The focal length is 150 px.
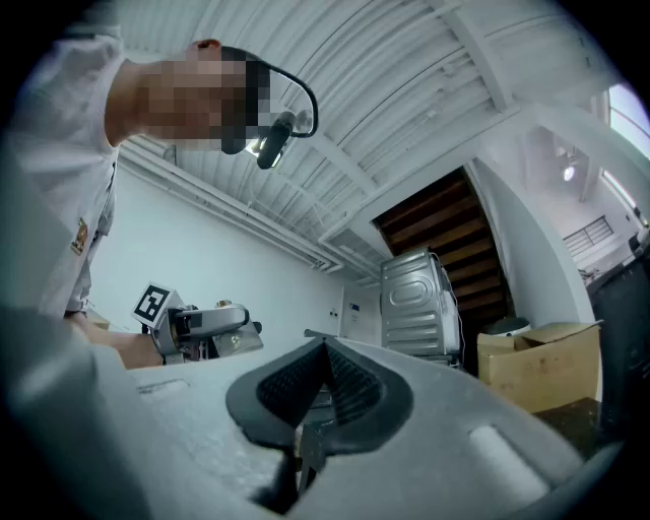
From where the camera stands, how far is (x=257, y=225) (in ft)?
6.96

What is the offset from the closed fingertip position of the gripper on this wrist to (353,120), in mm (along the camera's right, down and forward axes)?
(271, -1377, 1038)

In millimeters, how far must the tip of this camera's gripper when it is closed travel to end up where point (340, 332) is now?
2844

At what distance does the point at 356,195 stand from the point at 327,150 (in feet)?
2.34

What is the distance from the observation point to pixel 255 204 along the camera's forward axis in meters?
2.17

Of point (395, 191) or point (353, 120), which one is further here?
point (395, 191)

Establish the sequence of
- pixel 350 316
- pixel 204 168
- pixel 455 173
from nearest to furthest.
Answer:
pixel 455 173 < pixel 204 168 < pixel 350 316

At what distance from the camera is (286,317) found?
2.16m

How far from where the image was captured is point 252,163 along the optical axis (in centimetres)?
159.0

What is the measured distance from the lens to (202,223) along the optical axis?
1.86 m

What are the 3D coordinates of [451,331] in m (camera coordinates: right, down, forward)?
(0.809, 0.461, 0.775)

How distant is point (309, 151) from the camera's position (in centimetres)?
145.3

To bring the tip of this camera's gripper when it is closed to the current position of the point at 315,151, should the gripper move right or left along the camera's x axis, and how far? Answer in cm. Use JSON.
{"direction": "left", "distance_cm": 10.7}

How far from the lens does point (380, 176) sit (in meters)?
1.60

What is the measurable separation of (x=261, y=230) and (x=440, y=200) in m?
2.51

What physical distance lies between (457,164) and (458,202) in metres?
0.50

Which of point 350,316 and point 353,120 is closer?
point 353,120

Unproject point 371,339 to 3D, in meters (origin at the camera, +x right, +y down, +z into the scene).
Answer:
(0.980, 1.726, 3.044)

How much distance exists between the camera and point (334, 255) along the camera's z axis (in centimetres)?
270.9

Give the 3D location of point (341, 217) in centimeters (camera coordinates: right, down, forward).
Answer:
(20.9, -56.4, 199.2)

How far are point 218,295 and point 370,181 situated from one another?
2291 mm

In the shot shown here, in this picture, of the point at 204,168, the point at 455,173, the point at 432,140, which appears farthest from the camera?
the point at 204,168

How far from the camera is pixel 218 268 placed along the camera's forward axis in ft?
5.98

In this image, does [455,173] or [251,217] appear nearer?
[455,173]

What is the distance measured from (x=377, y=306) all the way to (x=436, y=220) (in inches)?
101.65

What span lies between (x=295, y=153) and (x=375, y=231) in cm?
138.0

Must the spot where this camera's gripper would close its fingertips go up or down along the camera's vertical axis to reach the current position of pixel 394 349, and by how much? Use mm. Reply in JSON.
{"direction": "down", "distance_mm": 611}
